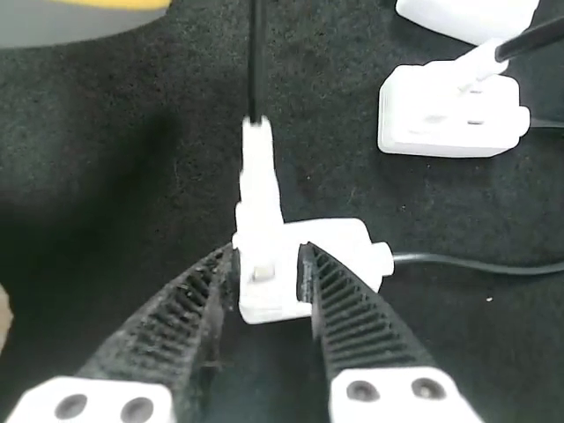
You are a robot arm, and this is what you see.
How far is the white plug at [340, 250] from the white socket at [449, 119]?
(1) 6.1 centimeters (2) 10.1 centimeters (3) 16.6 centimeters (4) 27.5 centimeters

1

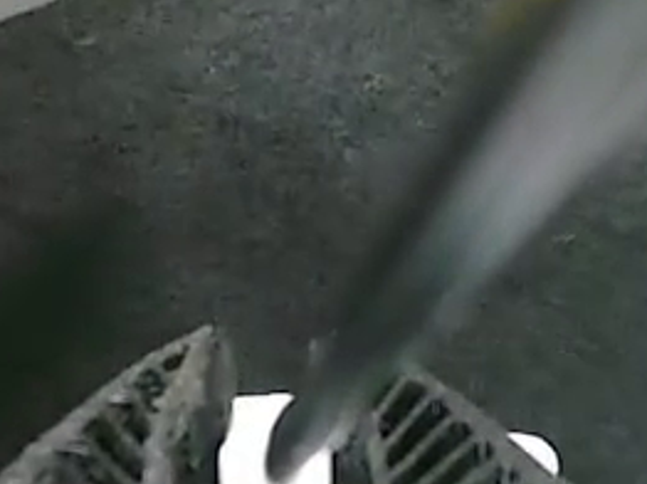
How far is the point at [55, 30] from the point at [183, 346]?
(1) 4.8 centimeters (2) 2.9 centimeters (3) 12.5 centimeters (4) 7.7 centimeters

4

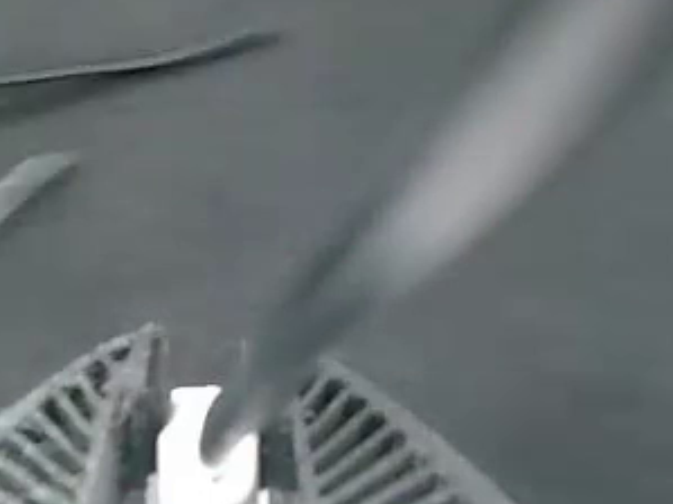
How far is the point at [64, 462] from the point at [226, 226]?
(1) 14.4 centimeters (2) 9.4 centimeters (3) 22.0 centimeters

1

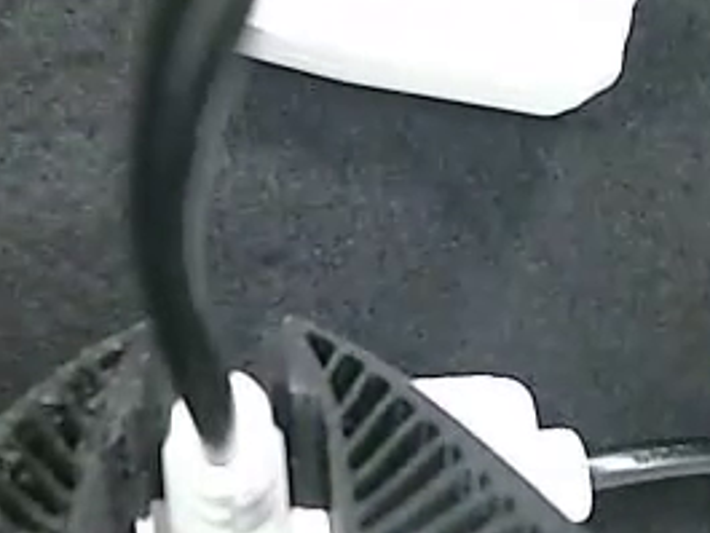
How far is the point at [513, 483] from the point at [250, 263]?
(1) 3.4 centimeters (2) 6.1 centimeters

2

